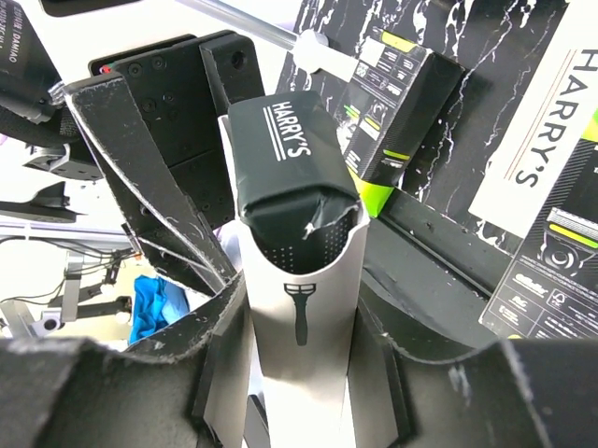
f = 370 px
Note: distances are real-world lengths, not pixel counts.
Any idea how far pixel (5, 175) is from pixel (230, 272)? Use a full sentence.
=> From pixel (5, 175) to pixel (230, 272) it is 0.303 m.
distance camera pixel (30, 322)
Use a full sentence.
=> Along the camera's viewing axis, pixel (30, 322) is 0.750 m out.
Out of pixel (5, 175) and pixel (181, 99), which one is the farther away? Use a full sentence.
=> Comparing pixel (181, 99) and pixel (5, 175), the more distant object is pixel (5, 175).
Let me know how far beyond pixel (406, 425) pixel (171, 43) sits along the viewing direction. Use a full sentence.
=> Relative to pixel (406, 425), pixel (171, 43) is further back by 0.097 m.
i need the depth for pixel (230, 272)
Use a full sentence.
=> The distance between the lens and pixel (230, 272) is 0.154 m.
